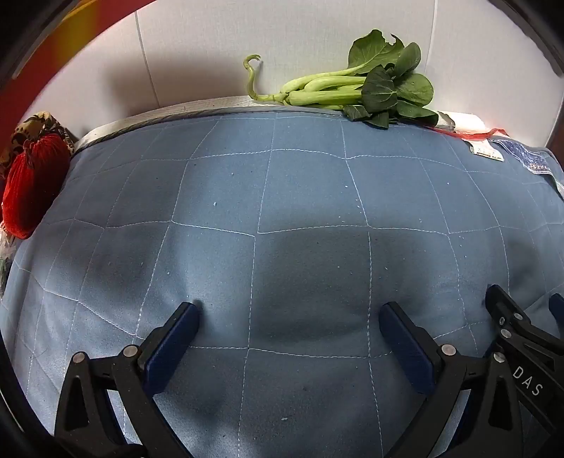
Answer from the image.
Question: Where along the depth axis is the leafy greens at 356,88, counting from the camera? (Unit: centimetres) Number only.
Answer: 18.1

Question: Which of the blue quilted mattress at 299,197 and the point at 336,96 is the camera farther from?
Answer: point at 336,96

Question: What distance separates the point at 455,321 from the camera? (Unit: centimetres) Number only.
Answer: 8.4

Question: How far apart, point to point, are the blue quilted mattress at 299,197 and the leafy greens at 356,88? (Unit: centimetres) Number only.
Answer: 15.9

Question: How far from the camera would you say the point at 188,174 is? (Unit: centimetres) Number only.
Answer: 14.9

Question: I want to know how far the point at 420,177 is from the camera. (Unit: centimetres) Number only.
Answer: 14.1

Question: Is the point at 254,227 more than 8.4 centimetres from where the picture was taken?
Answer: Yes.

